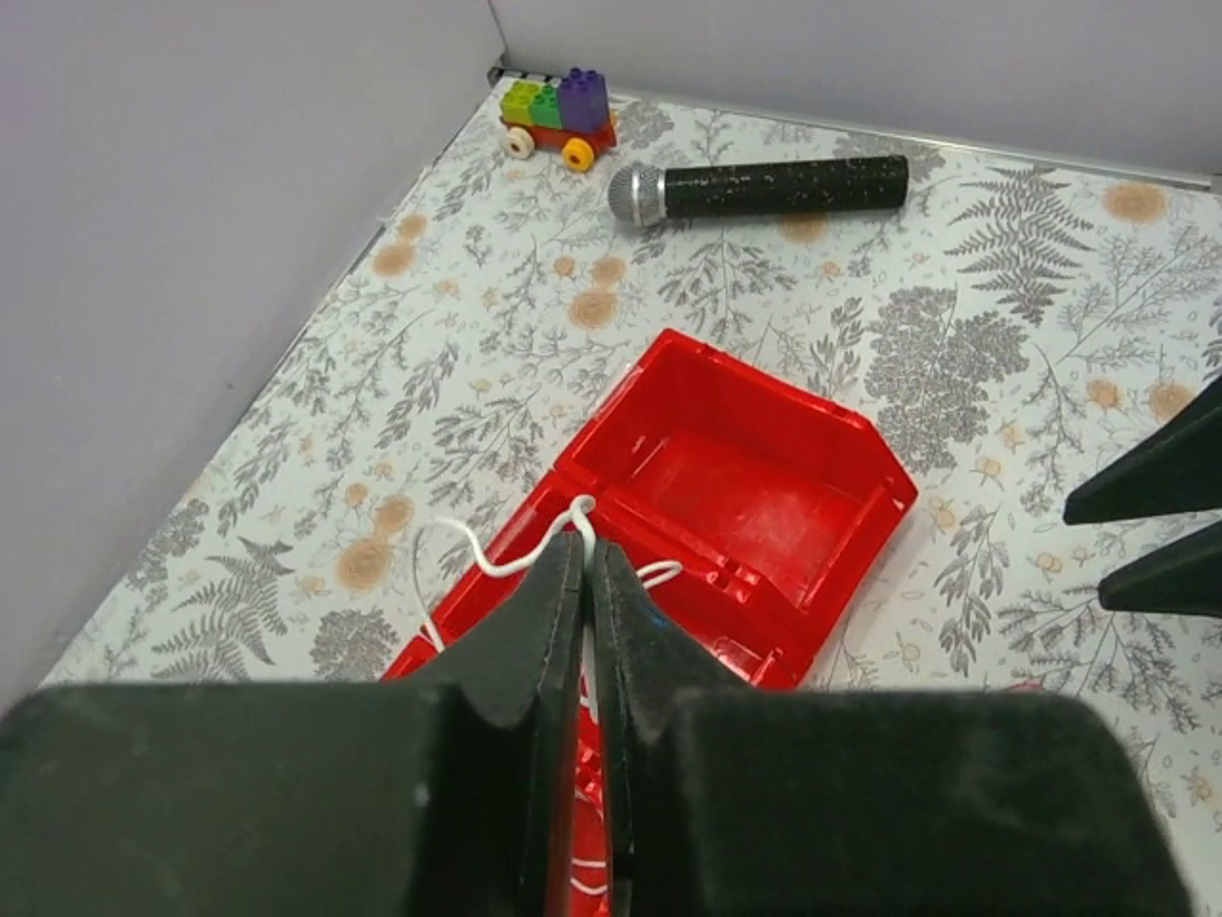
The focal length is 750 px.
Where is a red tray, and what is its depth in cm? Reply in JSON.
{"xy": [718, 469], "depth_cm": 51.0}
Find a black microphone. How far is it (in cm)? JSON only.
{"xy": [646, 195], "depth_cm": 59.1}
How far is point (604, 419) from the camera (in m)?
0.454
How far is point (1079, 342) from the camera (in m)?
0.504
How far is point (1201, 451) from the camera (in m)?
0.246
